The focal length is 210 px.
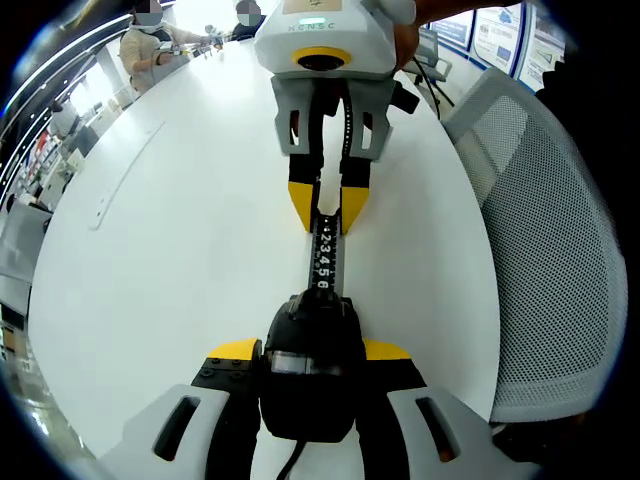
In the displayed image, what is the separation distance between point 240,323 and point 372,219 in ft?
0.51

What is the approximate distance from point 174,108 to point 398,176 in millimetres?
573

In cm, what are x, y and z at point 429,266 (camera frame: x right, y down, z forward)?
(10.6, 2.0, 17.7)

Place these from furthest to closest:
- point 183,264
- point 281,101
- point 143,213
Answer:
point 143,213 → point 183,264 → point 281,101

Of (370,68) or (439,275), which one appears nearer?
(370,68)

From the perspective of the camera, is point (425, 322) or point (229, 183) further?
point (229, 183)

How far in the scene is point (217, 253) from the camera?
0.631 feet

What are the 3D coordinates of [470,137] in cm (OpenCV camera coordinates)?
(25.6, -17.8, 24.7)

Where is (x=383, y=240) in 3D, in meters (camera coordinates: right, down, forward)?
(0.063, -0.004, 0.191)

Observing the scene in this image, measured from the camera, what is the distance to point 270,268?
18.4cm

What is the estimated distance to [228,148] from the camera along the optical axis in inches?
10.33

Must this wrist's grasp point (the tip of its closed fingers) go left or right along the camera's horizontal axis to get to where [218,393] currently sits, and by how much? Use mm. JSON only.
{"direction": "left", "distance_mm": 38}

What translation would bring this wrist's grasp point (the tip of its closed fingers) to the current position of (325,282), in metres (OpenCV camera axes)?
(0.005, -0.028, 0.057)

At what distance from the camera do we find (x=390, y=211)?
0.20 metres

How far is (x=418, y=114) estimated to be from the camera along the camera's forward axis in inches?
11.18

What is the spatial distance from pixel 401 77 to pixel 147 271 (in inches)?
24.62

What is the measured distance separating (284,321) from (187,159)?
0.30 meters

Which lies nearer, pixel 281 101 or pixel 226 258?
pixel 281 101

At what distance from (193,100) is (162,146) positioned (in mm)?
199

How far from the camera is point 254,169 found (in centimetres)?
23.8

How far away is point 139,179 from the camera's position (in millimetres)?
263

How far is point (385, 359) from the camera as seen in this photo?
84mm

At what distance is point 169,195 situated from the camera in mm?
233

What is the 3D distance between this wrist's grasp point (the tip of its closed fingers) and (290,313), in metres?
0.04

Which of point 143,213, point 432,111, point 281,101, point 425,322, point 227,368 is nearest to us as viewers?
point 227,368

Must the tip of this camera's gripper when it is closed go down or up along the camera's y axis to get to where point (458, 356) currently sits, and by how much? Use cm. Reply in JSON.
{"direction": "down", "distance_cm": 4.4}

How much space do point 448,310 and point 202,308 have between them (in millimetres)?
224
